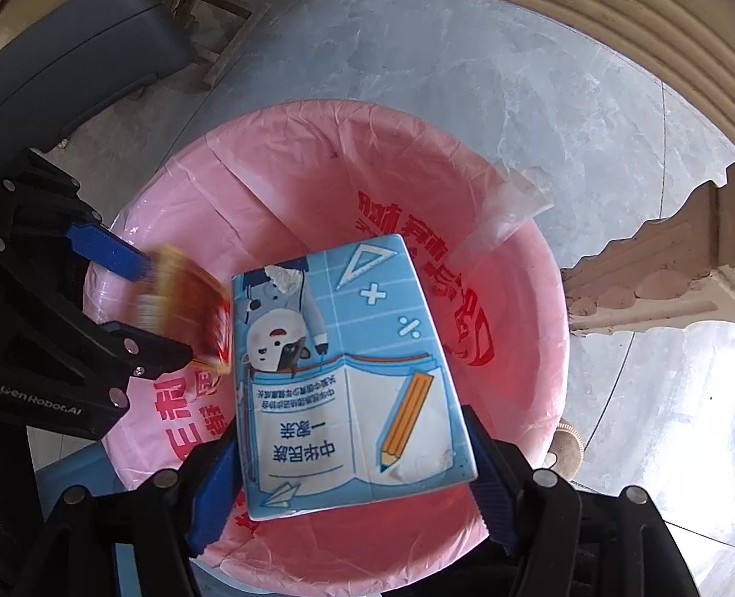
Which is farther out, pixel (306, 39) or pixel (247, 385)?
pixel (306, 39)
Which is further off, pixel (234, 90) or the blue tissue pack seen at (348, 371)?
pixel (234, 90)
So how far is the blue tissue pack seen at (348, 371) from pixel (438, 253)? Give it in mm. Roughly is fine. Number only.
159
Identify the one closer to the camera: pixel (119, 209) or pixel (438, 253).
pixel (438, 253)
Say whether pixel (301, 407) sits closer to the lens than pixel (512, 55) does. Yes or no?
Yes
How far is pixel (234, 90) from pixel (301, 407)? Give it in mm. Roughly is fine. Number only.
623
